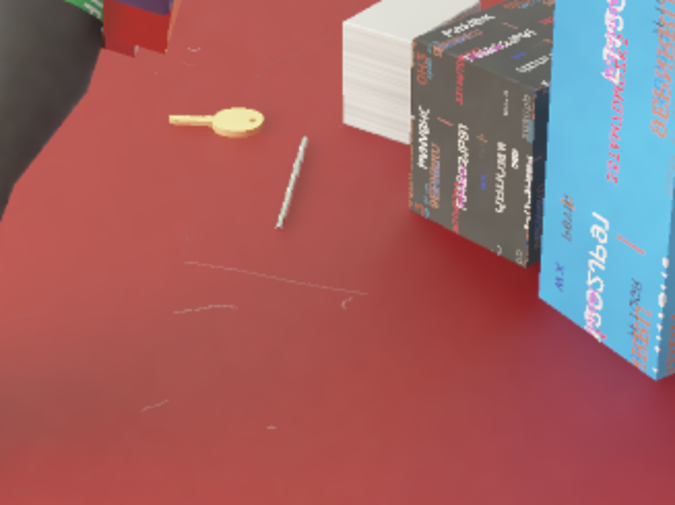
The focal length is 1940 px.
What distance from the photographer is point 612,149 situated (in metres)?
0.698

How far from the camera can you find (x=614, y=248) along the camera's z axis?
715 millimetres

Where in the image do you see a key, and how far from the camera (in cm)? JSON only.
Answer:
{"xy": [226, 122], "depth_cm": 89.3}

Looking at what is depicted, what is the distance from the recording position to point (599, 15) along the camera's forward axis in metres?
0.682

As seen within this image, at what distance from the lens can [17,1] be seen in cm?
65.3
